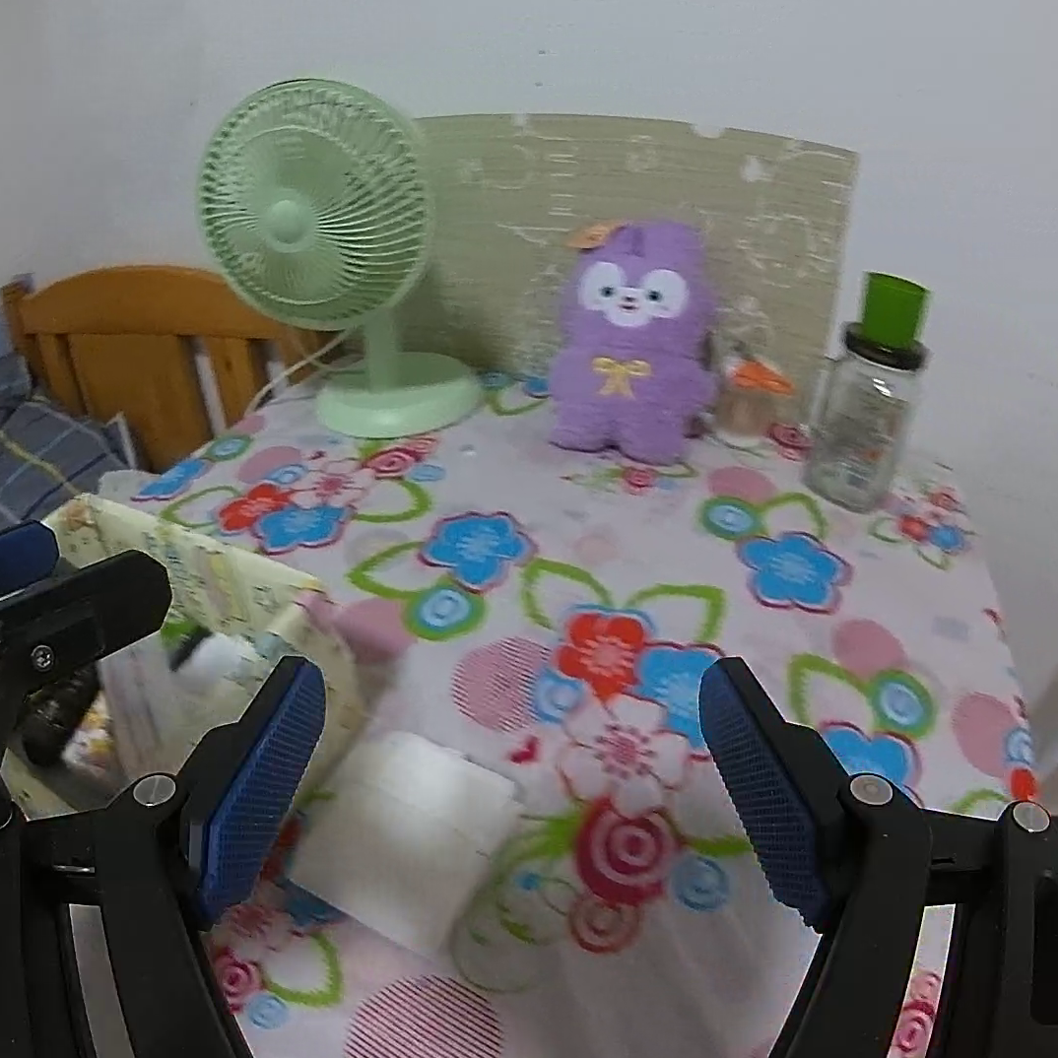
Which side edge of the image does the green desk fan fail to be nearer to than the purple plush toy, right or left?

Right.

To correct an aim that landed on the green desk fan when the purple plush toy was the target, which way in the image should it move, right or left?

Right.

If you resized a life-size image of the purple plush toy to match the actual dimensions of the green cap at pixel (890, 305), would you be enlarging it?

No.

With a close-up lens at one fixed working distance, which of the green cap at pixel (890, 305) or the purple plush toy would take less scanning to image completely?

The green cap.

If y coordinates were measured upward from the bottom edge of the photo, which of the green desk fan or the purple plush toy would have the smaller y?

The purple plush toy.

